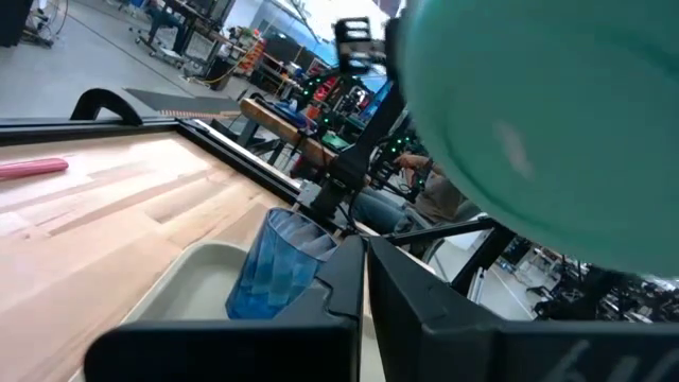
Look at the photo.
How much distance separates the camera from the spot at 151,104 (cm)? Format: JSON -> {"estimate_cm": 318.7}
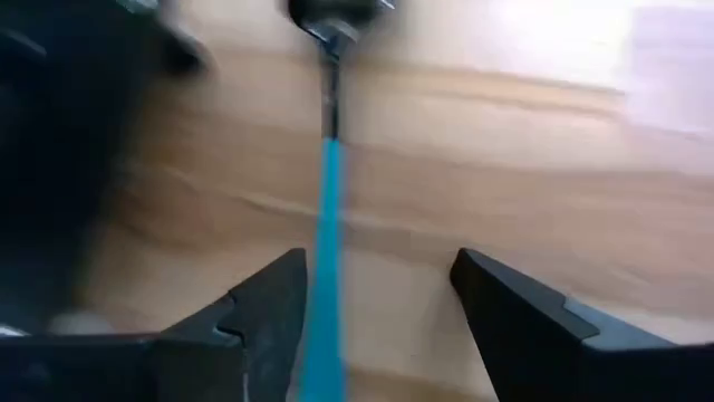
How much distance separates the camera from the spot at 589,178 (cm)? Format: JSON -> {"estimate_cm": 10.8}
